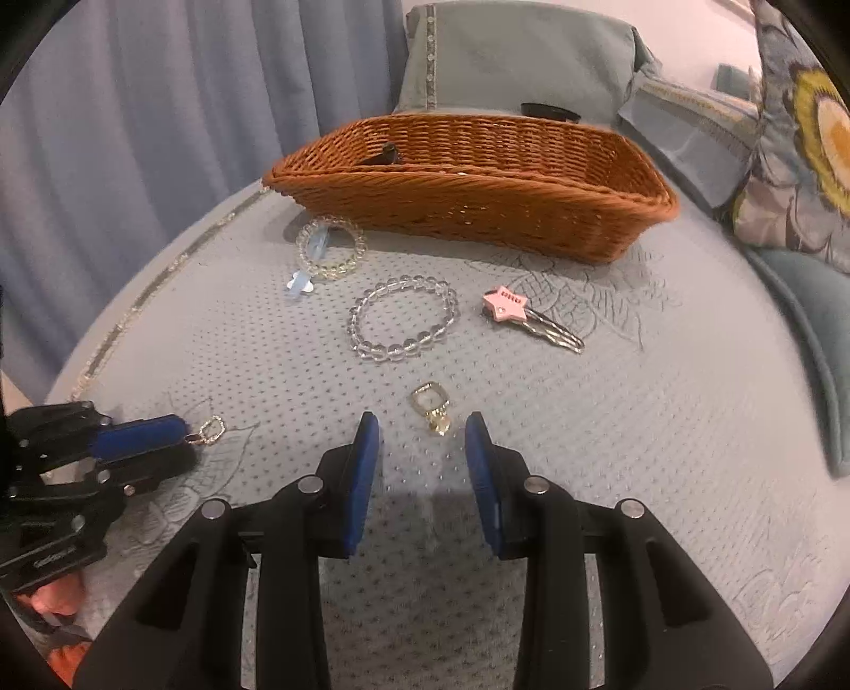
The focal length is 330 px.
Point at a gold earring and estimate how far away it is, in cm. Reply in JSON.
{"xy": [433, 406], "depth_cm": 13.7}
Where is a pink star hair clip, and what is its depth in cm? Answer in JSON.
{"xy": [524, 313], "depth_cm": 15.4}
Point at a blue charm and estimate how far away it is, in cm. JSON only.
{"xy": [318, 245], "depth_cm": 21.5}
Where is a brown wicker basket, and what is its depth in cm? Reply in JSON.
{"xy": [478, 181], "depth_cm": 15.2}
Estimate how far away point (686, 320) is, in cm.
15.8
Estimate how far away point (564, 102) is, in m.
0.74
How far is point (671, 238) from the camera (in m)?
0.23
